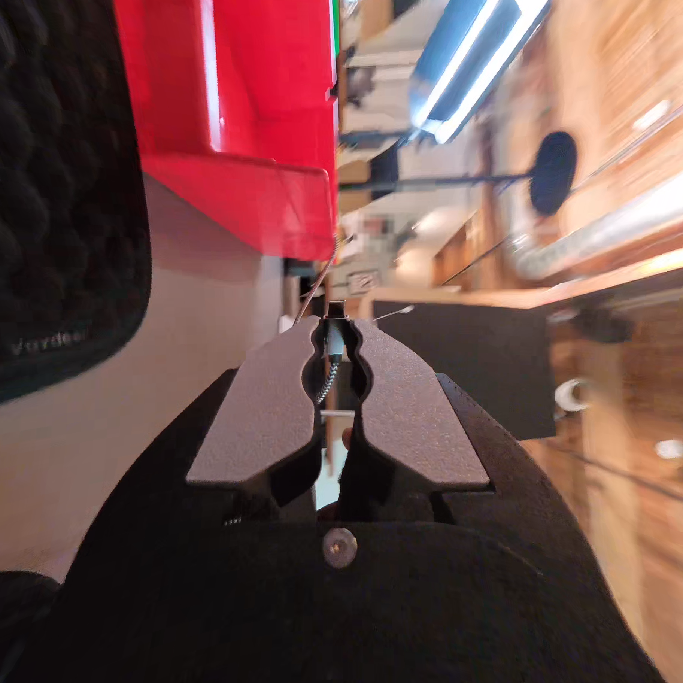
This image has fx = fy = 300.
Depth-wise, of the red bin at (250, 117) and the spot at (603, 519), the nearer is the red bin at (250, 117).
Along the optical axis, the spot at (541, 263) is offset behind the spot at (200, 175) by 2.63 m.
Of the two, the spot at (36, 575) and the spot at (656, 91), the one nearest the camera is the spot at (36, 575).
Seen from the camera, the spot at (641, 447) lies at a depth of 2.73 m.
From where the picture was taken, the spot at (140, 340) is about 0.16 m away.
